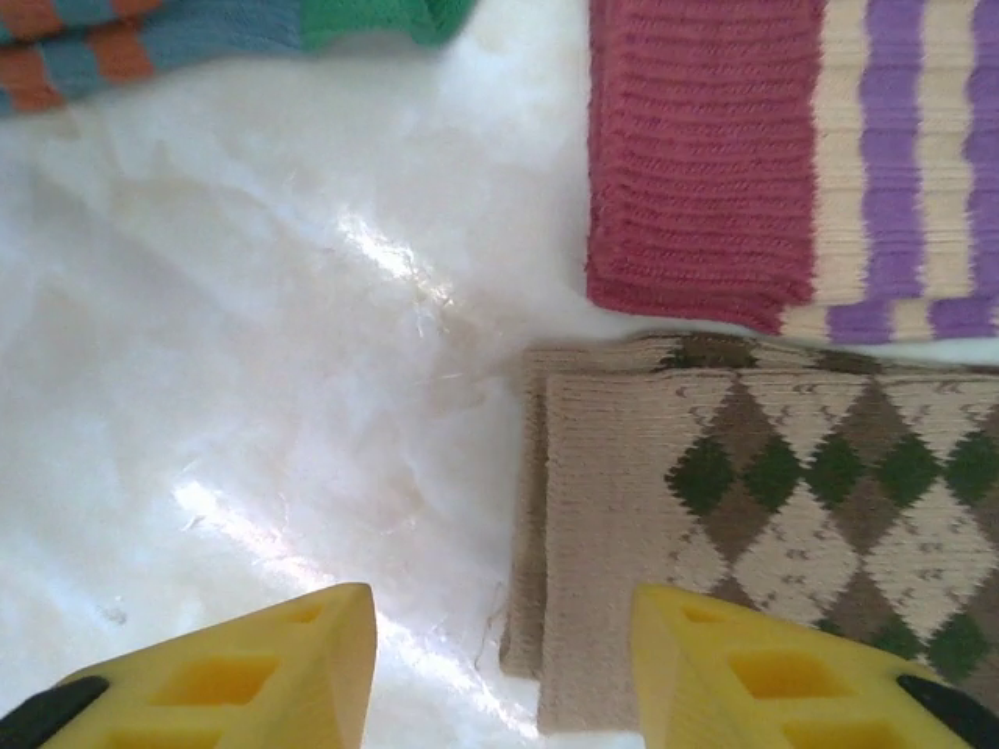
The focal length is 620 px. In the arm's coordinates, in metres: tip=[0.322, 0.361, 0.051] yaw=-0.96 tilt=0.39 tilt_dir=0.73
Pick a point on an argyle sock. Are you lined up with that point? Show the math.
Argyle sock: pixel (782, 482)
Spot straight below the gripper: (510, 540)
Gap right in the picture ≈ 0.054 m
Gap up in the picture ≈ 0.012 m
Picture right, in the arm's axes = (cos(yaw), sin(yaw)) = (cos(-0.96), sin(-0.96)) = (0.574, -0.819)
Picture up, in the arm's axes = (-sin(yaw), cos(yaw)) = (0.819, 0.574)
Move = gap right × picture right + gap up × picture up = 0.054 × (0.574, -0.819) + 0.012 × (0.819, 0.574) = (0.041, -0.037) m
Target = tip + move = (0.322, 0.361) + (0.041, -0.037) = (0.363, 0.324) m
Distance to move = √(0.041² + (-0.037)²) = 0.055 m
Lined up (within 0.02 m)? 0.055 ≥ 0.02, so no
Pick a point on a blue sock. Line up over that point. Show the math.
Blue sock: pixel (141, 39)
Spot straight below the gripper: (510, 540)
Gap right in the picture ≈ -0.072 m
Gap up in the picture ≈ 0.101 m
Picture right, in the arm's axes = (cos(yaw), sin(yaw)) = (cos(-0.96), sin(-0.96)) = (0.574, -0.819)
Picture up, in the arm's axes = (-sin(yaw), cos(yaw)) = (0.819, 0.574)
Move = gap right × picture right + gap up × picture up = -0.072 × (0.574, -0.819) + 0.101 × (0.819, 0.574) = (0.041, 0.117) m
Target = tip + move = (0.322, 0.361) + (0.041, 0.117) = (0.363, 0.478) m
Distance to move = √(0.041² + 0.117²) = 0.124 m
Lined up to begin with (within 0.02 m)? 0.124 ≥ 0.02, so no
